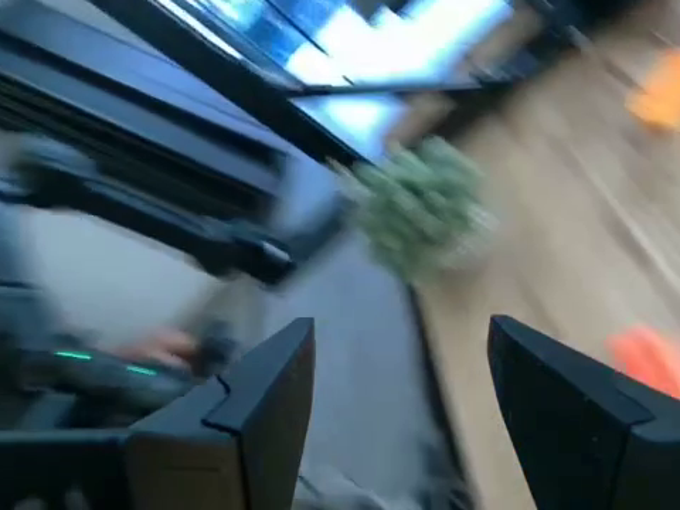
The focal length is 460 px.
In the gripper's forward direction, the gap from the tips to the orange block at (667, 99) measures 34.4 centimetres.
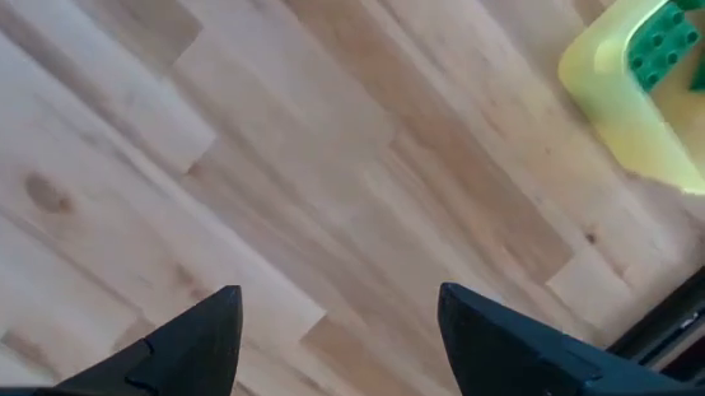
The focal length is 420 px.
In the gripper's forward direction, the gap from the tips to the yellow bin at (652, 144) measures 15.5 centimetres.
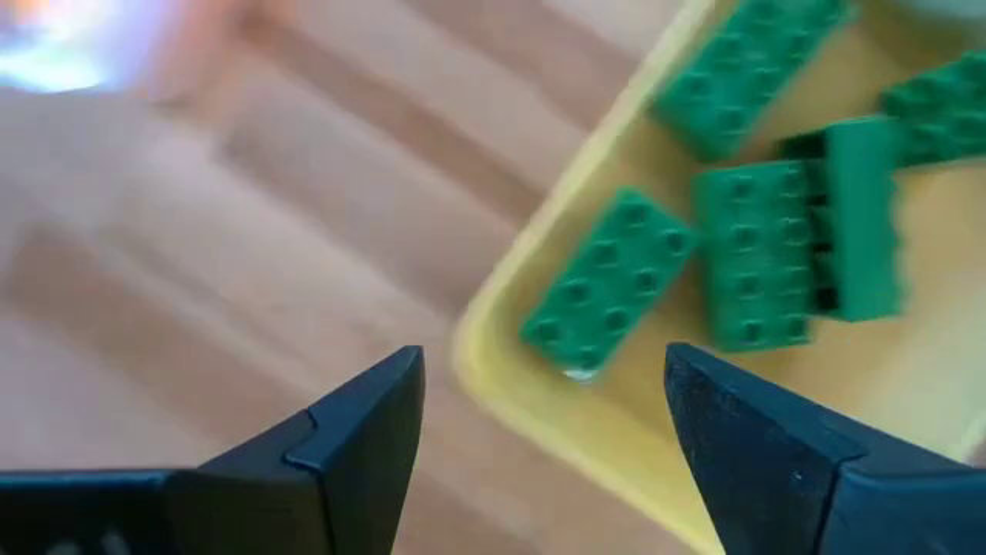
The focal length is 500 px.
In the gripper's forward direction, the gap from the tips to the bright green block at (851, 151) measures 6.4 centimetres.
